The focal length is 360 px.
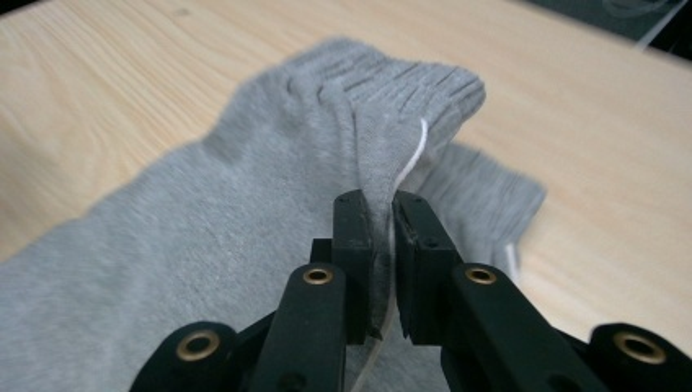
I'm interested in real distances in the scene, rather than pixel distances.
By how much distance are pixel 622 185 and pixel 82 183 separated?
12.56 inches

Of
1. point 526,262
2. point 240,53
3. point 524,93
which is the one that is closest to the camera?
point 526,262

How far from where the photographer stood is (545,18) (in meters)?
0.311

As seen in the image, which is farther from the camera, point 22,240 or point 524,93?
point 524,93

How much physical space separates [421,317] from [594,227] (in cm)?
16.7

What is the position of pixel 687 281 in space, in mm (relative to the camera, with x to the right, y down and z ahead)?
(171, 43, 176)

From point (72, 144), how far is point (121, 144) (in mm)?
31

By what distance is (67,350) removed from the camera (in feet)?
0.423

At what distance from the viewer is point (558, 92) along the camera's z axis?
0.839 ft

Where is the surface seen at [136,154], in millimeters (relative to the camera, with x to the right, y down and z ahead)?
(-130, -26, 219)

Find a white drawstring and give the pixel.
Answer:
(412,159)

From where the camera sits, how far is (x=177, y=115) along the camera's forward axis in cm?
23.9

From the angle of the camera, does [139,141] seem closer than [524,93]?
Yes

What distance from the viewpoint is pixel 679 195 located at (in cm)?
20.6

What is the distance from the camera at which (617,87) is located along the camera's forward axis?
0.259m

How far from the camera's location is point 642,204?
7.93 inches

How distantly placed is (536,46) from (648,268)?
19.2 centimetres

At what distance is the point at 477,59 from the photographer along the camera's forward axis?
0.276 m
